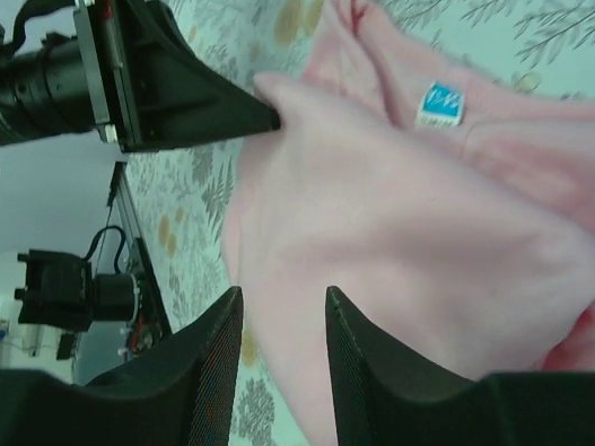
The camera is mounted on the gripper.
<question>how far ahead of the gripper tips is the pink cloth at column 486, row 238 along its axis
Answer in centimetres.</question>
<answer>2.2</answer>
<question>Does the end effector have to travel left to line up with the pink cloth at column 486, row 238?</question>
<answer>no</answer>
